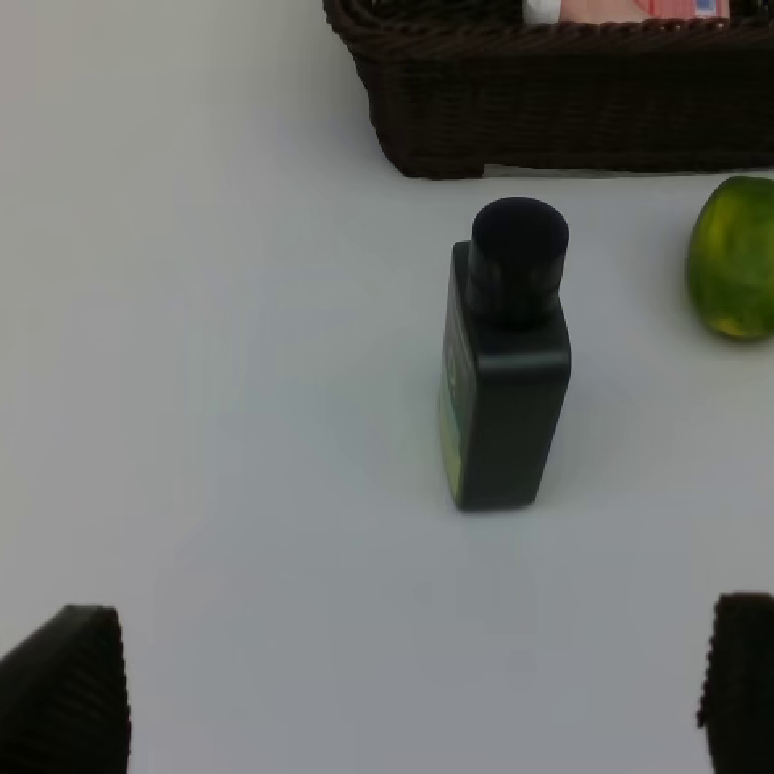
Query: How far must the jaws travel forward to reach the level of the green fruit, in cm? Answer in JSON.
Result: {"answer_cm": 32.5}
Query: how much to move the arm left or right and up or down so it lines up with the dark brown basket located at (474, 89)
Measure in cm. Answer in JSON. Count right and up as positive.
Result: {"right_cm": 4.0, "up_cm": 2.5}
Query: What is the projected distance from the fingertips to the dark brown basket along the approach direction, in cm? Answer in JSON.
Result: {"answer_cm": 38.9}
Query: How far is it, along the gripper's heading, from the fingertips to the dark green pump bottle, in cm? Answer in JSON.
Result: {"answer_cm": 21.2}
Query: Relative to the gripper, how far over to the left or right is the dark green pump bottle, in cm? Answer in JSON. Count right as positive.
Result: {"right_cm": 3.8}
